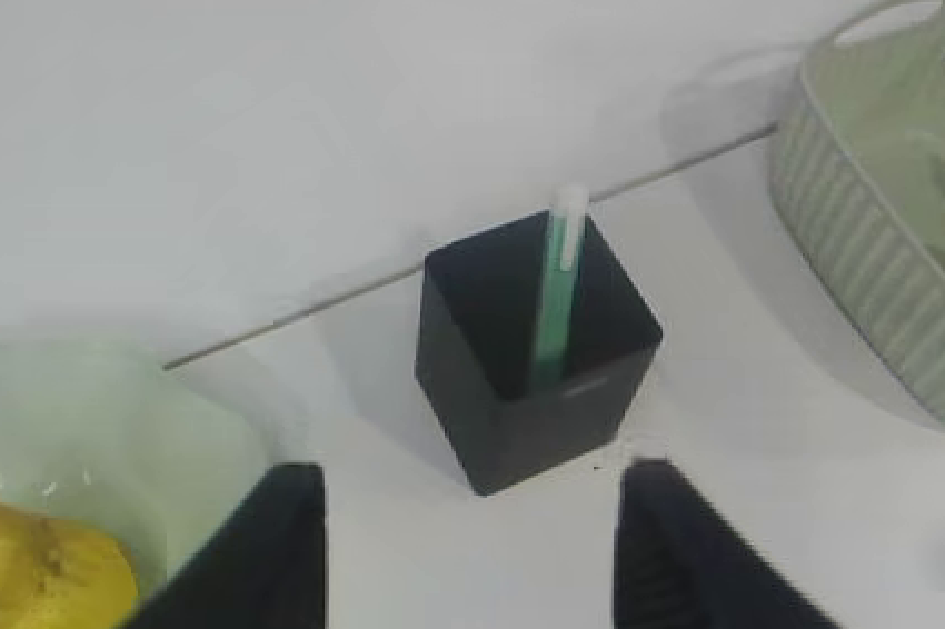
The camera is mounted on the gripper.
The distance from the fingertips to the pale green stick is 321 mm.
